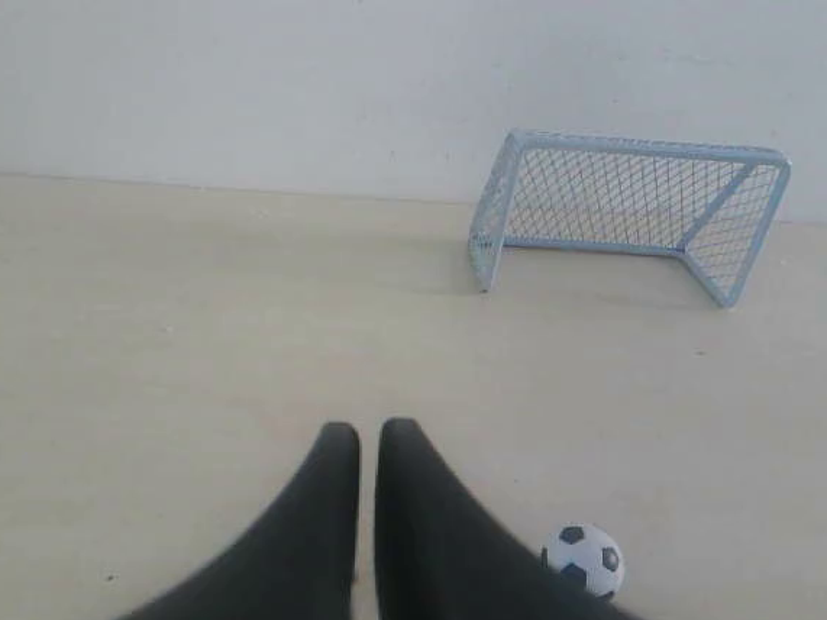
What move in the gripper's own frame would carry the fingertips to the soccer ball @ (582, 561) (mm)? right: 88 millimeters; down: 133 millimeters; forward: 148 millimeters
